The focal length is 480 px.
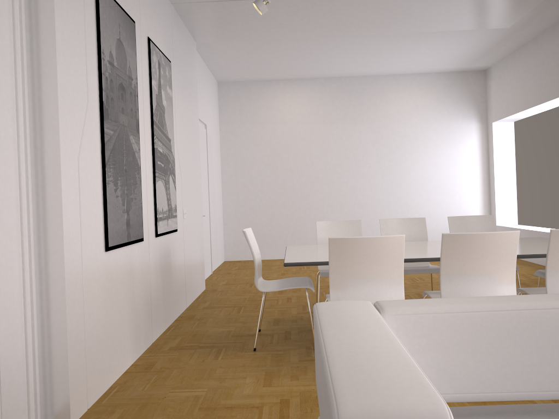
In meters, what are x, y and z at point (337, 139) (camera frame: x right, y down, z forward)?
(1.13, -1.16, 9.41)

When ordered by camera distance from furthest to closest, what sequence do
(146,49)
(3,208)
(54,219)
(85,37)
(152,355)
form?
(146,49) > (152,355) > (85,37) > (54,219) > (3,208)

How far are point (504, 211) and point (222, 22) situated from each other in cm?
635

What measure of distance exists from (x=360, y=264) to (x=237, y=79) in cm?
698

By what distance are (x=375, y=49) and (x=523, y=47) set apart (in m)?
2.39

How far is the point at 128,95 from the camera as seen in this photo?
3.67 meters

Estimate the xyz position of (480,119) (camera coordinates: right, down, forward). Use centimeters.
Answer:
(388, -155, 933)

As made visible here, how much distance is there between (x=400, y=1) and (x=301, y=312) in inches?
141

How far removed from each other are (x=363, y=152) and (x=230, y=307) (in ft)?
16.7

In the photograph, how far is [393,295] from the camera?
3.06 meters

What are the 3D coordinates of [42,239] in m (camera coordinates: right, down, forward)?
(-1.27, 0.22, 2.59)

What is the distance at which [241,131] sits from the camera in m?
9.46

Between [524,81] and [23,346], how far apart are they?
7.92 meters

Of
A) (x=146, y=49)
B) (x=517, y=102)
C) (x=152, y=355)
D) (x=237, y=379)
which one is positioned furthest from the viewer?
(x=517, y=102)

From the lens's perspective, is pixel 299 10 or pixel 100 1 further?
pixel 299 10

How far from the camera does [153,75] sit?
14.3 feet

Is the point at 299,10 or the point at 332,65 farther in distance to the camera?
the point at 332,65

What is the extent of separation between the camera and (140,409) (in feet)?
9.11

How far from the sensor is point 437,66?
893cm

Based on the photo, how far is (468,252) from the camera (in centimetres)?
299

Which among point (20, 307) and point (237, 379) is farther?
point (237, 379)

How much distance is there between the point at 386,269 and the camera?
120 inches

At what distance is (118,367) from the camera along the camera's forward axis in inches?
130
